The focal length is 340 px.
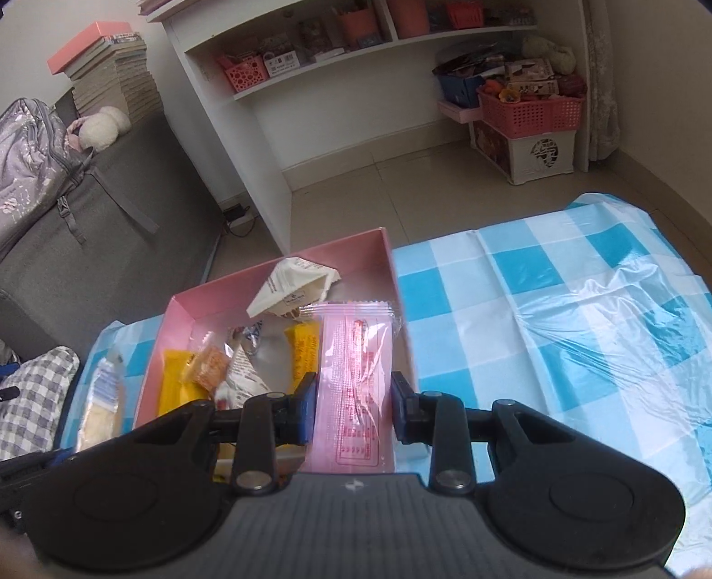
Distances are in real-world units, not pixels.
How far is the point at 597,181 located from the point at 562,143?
161 mm

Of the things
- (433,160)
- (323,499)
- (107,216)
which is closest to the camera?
(323,499)

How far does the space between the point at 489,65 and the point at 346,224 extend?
0.660m

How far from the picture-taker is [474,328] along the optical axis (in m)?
0.260

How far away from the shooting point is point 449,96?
3.240 feet

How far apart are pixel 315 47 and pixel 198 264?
723 millimetres

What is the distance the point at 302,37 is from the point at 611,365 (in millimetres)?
1048

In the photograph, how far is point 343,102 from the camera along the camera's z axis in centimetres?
102.8

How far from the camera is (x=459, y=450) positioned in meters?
0.066

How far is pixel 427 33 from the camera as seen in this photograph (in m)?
0.747

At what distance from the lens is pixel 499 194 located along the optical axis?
0.885 metres

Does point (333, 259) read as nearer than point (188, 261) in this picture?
Yes

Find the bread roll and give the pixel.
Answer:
(101,403)

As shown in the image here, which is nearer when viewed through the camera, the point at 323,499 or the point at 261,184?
the point at 323,499

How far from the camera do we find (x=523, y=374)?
21.9 centimetres

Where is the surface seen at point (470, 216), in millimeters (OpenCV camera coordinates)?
(307, -198, 858)

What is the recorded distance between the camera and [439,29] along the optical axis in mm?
760

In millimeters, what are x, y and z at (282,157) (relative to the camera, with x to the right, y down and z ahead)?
(-263, -475, 1133)
